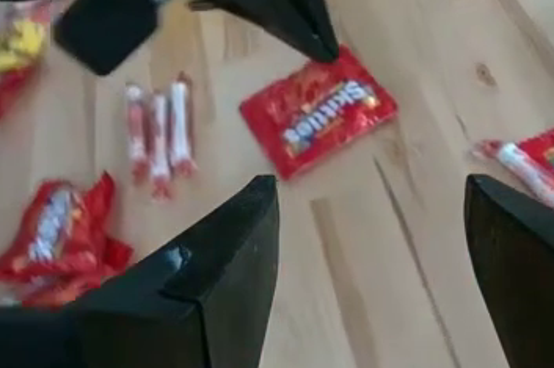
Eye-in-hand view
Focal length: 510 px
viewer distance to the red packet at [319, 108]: 13 inches
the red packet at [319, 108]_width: 3 inches
